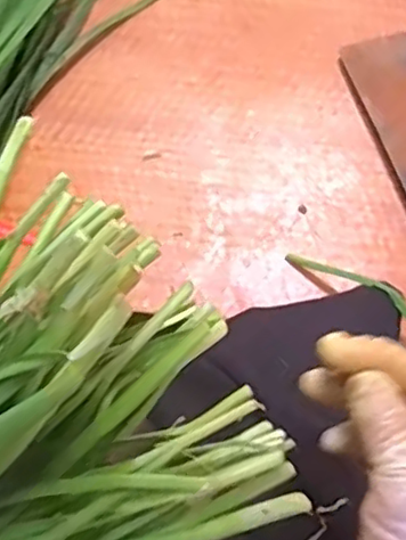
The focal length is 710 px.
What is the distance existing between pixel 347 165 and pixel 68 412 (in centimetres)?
37.8

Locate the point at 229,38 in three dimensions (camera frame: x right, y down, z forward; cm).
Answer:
(2.4, -20.5, 64.4)

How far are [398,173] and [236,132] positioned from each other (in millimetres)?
140

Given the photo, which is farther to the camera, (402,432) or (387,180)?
(387,180)

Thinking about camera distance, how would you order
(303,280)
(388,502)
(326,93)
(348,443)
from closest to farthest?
1. (388,502)
2. (348,443)
3. (303,280)
4. (326,93)

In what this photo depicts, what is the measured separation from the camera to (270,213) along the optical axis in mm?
587

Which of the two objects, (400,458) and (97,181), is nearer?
(400,458)

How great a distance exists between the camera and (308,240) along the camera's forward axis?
0.578 meters

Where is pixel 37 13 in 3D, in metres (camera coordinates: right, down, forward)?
(-0.140, -0.218, 0.626)

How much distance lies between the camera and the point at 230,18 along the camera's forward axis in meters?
0.649

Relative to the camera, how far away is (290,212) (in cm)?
58.7

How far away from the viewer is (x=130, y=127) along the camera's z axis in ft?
2.029

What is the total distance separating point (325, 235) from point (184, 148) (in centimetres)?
14.1

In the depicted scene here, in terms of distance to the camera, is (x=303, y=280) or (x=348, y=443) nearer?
(x=348, y=443)

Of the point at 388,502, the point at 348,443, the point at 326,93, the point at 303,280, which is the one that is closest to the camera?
the point at 388,502

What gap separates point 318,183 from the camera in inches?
23.44

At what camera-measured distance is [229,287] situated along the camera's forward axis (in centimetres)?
56.5

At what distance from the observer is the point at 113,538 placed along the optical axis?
11.00 inches

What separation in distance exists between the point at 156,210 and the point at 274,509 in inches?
14.24

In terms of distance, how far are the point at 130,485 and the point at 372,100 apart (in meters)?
0.450

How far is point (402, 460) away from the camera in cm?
25.9

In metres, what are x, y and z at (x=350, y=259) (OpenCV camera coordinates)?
(0.119, -0.009, 0.571)

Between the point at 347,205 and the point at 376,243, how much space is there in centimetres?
4.1
